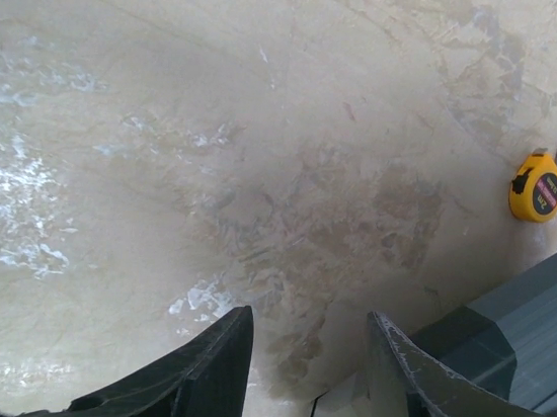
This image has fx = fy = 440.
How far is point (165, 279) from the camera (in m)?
0.286
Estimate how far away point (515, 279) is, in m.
0.174
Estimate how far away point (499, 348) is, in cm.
14.8
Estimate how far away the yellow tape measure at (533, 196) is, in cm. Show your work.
Actual span ≈ 6.3 cm
Endpoints: (521, 219), (555, 160)
Apparent span = √((555 − 521)² + (219 − 160)²) = 68 px
Depth = focal length × actual span ÷ apparent span = 440 × 6.3 ÷ 68 = 40.8 cm
